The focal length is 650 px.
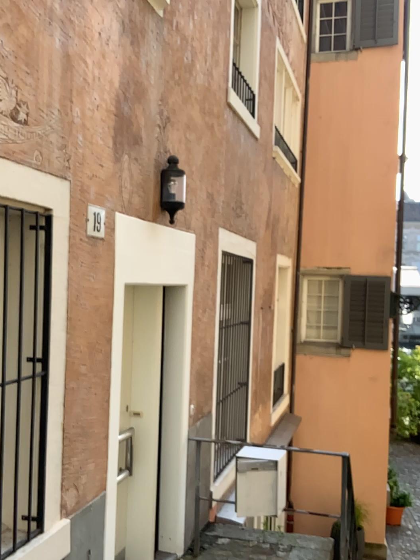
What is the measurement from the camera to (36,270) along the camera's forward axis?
285 centimetres

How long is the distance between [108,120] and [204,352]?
7.14 feet

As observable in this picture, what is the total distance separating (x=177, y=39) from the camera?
437 cm

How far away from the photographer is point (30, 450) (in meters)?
2.84

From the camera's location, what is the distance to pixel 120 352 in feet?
13.8

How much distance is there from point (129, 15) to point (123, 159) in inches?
31.8

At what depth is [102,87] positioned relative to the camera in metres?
3.30

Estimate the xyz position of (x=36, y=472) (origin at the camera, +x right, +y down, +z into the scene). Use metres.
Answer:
(-0.77, 0.85, 2.84)

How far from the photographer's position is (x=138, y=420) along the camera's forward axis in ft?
15.0

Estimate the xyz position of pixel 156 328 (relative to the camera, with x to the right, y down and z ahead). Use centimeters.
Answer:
(-38, 35, 466)

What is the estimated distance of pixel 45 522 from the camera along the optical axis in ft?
9.36

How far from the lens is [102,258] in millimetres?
3317

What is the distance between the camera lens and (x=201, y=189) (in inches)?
193

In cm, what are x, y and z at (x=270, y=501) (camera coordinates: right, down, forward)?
(42, 154, 443)
